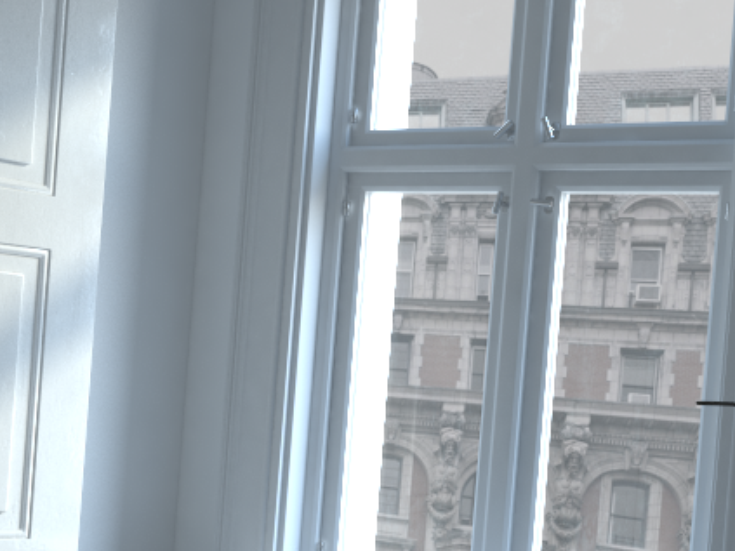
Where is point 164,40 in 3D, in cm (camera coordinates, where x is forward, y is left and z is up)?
(375, 48, 55)

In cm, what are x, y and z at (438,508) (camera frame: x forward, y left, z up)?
(347, -16, -53)

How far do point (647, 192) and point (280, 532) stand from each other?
1.15 m

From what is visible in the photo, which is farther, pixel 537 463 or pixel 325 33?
pixel 325 33

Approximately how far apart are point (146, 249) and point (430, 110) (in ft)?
2.46

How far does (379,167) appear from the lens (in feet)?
11.8

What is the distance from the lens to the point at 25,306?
3.23m

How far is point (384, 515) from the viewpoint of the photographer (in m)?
3.55

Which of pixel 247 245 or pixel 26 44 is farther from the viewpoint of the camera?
pixel 247 245

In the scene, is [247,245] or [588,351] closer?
[588,351]

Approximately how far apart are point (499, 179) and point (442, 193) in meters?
0.17

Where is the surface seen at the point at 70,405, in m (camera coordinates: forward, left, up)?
(3.30, 0.63, -0.28)

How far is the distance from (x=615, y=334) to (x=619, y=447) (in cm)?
24

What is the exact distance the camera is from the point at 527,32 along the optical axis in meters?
3.40

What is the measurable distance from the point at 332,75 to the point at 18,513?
1.25 meters

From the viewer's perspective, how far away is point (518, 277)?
3.35 m

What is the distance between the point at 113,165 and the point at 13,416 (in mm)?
699

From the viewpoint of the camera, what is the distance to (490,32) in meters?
3.51

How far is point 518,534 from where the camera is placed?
10.9ft

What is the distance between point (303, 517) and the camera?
3.62 metres

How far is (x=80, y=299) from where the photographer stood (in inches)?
131
